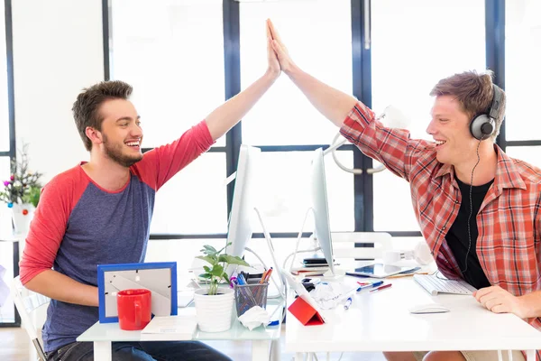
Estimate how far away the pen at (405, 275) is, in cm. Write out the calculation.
Edges: (386, 278), (429, 272)
True size across the line of sight ≈ 15.7 cm
Size in the image = √((429 − 386)² + (278 − 272)²) = 43 px
Focal length ≈ 540 px
Depth = focal length × true size ÷ size in the image = 540 × 15.7 ÷ 43 = 197.2 cm
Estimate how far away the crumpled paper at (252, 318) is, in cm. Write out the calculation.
Edges: (245, 327), (266, 310)
True size across the line of sight ≈ 6.8 cm
Size in the image = √((266 − 245)² + (327 − 310)²) = 27 px
Depth = focal length × true size ÷ size in the image = 540 × 6.8 ÷ 27 = 136.0 cm
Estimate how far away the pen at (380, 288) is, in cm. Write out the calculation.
Edges: (370, 291), (392, 284)
True size across the line of sight ≈ 7.4 cm
Size in the image = √((392 − 370)² + (291 − 284)²) = 23 px
Depth = focal length × true size ÷ size in the image = 540 × 7.4 ÷ 23 = 173.7 cm
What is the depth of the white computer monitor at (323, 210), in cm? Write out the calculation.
Edges: (319, 148), (330, 269)
True size across the line of sight ≈ 38.3 cm
Size in the image = √((330 − 319)² + (269 − 148)²) = 121 px
Depth = focal length × true size ÷ size in the image = 540 × 38.3 ÷ 121 = 170.9 cm
